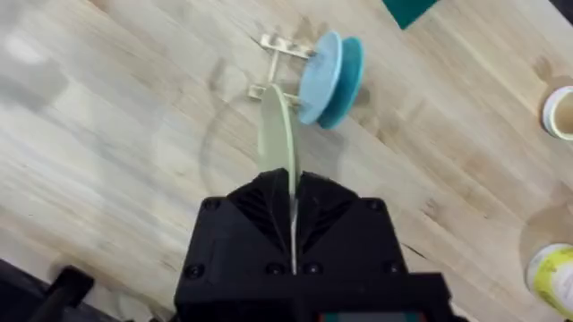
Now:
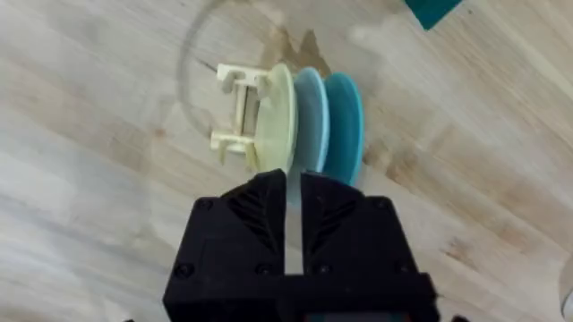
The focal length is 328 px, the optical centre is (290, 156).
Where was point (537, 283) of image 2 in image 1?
[502, 250]
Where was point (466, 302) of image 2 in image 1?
[444, 265]
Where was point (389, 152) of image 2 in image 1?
[378, 117]
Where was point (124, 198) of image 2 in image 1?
[177, 137]
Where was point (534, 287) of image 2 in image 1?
[500, 253]
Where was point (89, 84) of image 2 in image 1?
[170, 46]
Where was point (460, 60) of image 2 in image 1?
[426, 52]
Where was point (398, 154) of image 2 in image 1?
[385, 120]
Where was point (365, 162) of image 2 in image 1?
[361, 124]
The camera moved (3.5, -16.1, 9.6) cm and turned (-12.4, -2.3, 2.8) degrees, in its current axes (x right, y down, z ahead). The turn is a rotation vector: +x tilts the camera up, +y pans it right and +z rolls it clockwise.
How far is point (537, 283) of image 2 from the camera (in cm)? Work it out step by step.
Match in image 1: (502, 250)
Lens distortion: small
Without the rotation = (502, 250) rotated by (12.4, 2.3, -2.8) degrees = (516, 168)
Shift in y = 168 − 283 = -115 px
Pixels from centre = 168 − 156 = 12 px
Depth = (focal length × move down − pixels from centre × move ahead) / shift = (328 × (-16.1) − 12 × 9.6) / (-115) = (-5280.8 − 115.2) / (-115) = -5396 / (-115) = 46.9 cm
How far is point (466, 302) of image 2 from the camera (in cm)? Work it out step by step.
Match in image 1: (444, 265)
Lens distortion: small
Without the rotation = (444, 265) rotated by (12.4, 2.3, -2.8) degrees = (456, 184)
Shift in y = 184 − 302 = -118 px
Pixels from centre = 184 − 156 = 28 px
Depth = (focal length × move down − pixels from centre × move ahead) / shift = (328 × (-16.1) − 28 × 9.6) / (-118) = (-5280.8 − 268.8) / (-118) = -5549.6 / (-118) = 47.0 cm
